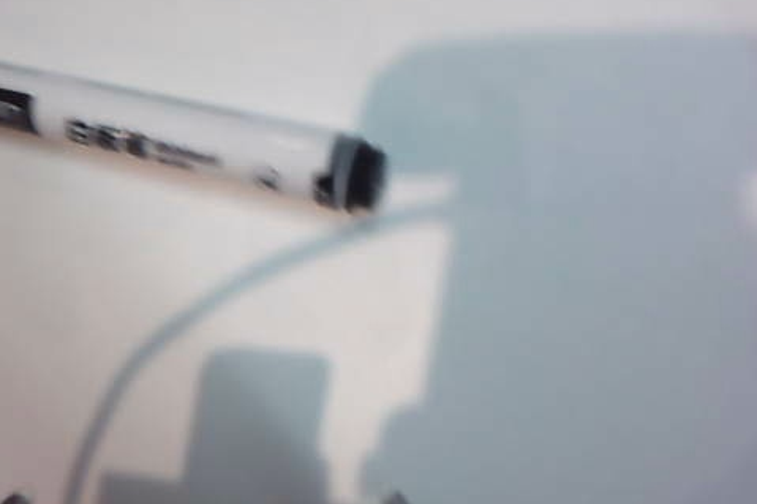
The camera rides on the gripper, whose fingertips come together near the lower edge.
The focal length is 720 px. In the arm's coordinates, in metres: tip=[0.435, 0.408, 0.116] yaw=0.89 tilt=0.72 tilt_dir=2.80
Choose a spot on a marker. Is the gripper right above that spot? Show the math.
Marker: at (299, 160)
Where the gripper would land: (314, 424)
Gap right in the picture ~ 0.000 m
Gap up in the picture ~ 0.054 m
Picture right, in the arm's axes = (cos(yaw), sin(yaw)) = (cos(0.89), sin(0.89)) = (0.629, 0.777)
Picture up, in the arm's axes = (-sin(yaw), cos(yaw)) = (-0.777, 0.629)
Move = gap right * picture right + gap up * picture up = 0.000 * (0.629, 0.777) + 0.054 * (-0.777, 0.629) = (-0.042, 0.034) m
New position = tip + move = (0.435, 0.408) + (-0.042, 0.034) = (0.393, 0.442) m
Distance to move = sqrt((-0.042)**2 + 0.034**2) = 0.054 m
Lined up (within 0.02 m)? 0.054 >= 0.02, so no
